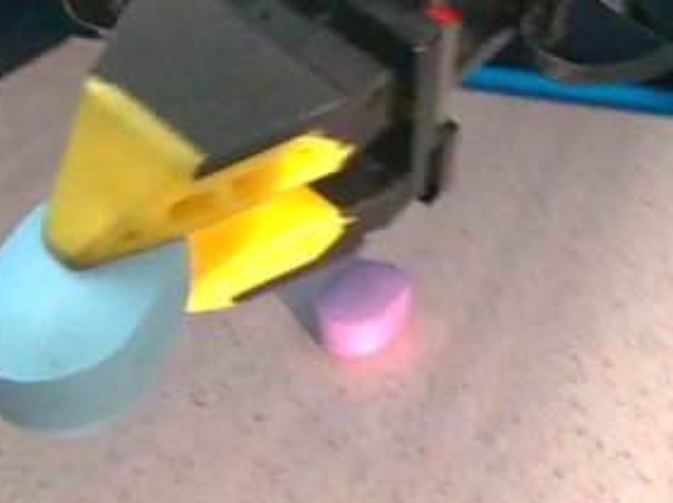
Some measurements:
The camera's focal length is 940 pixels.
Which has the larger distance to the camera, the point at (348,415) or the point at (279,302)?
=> the point at (279,302)
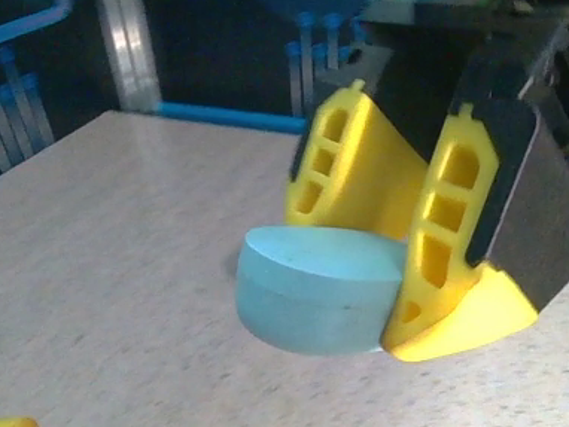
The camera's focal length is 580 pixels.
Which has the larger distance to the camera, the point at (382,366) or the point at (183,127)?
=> the point at (183,127)
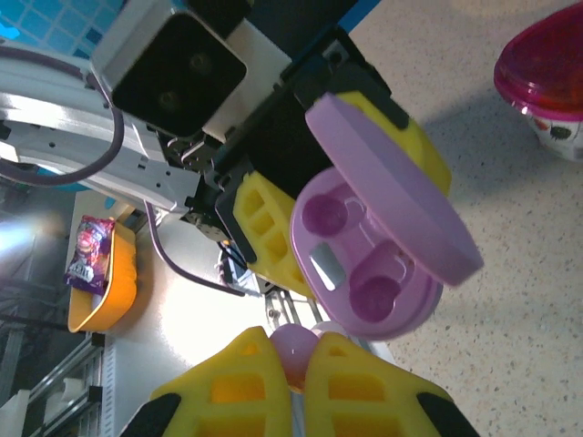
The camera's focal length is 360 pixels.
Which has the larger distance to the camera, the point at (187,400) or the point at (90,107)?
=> the point at (90,107)
